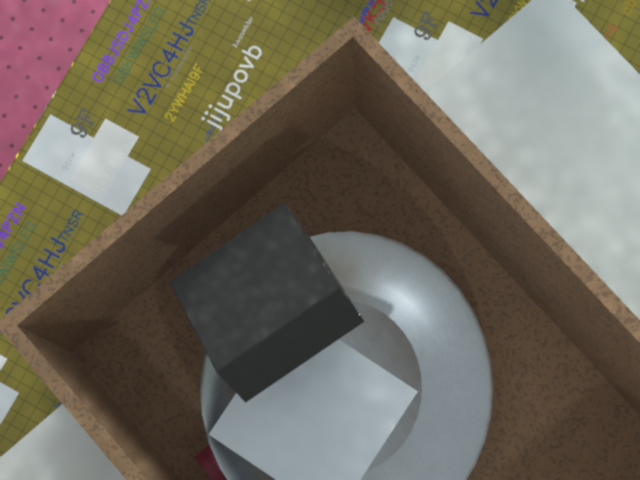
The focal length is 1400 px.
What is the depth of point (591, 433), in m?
1.011
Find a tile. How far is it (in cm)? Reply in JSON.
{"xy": [318, 418], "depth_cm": 91.7}
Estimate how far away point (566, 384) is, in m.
1.018
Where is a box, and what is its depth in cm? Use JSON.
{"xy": [264, 303], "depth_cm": 86.3}
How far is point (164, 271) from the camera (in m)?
1.038
